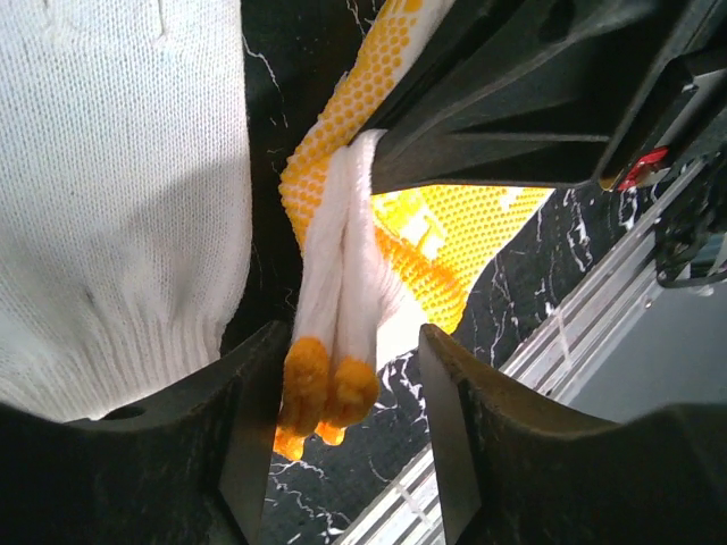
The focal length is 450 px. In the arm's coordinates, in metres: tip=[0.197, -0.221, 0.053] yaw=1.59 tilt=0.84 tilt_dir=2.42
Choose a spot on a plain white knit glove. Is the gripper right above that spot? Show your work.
Plain white knit glove: at (125, 170)
Going straight down, the gripper lands at: (291, 298)
Offset right in the picture ≈ -0.056 m
Offset up in the picture ≈ 0.053 m
Picture right, in the arm's axes = (cos(yaw), sin(yaw)) = (cos(1.59), sin(1.59)) = (-0.019, 1.000)
Picture up, in the arm's axes = (-sin(yaw), cos(yaw)) = (-1.000, -0.019)
Move = offset right · picture right + offset up · picture up = -0.056 · (-0.019, 1.000) + 0.053 · (-1.000, -0.019) = (-0.052, -0.057) m
Target = tip + move = (0.197, -0.221) + (-0.052, -0.057) = (0.145, -0.278) m
Length of the move = √((-0.052)² + (-0.057)²) = 0.077 m
Lined up (within 0.02 m)? 0.077 ≥ 0.02, so no
